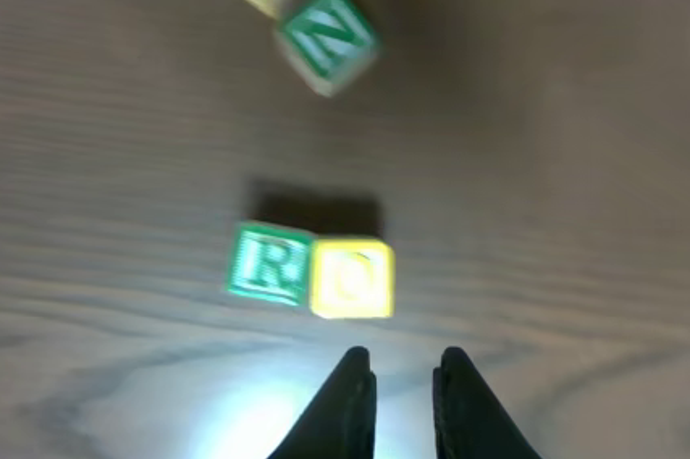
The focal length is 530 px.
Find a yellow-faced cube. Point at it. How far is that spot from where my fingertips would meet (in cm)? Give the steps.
Where the fingertips would meet: at (394, 380), depth ≈ 9.5 cm
Yellow-faced cube: at (351, 285), depth ≈ 20.9 cm
Ahead = object depth - fingertip depth = 20.9 - 9.5 = 11.4 cm
Right of the fingertips ≈ -1.8 cm
Down from the fingertips ≈ 0.2 cm
Distance = sqrt(ahead^2 + right^2 + down^2) = sqrt(11.4^2 + (-1.8)^2 + 0.2^2) = 11.5 cm
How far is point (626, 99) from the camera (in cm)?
26.2
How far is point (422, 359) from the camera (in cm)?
24.3
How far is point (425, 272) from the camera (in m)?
0.244
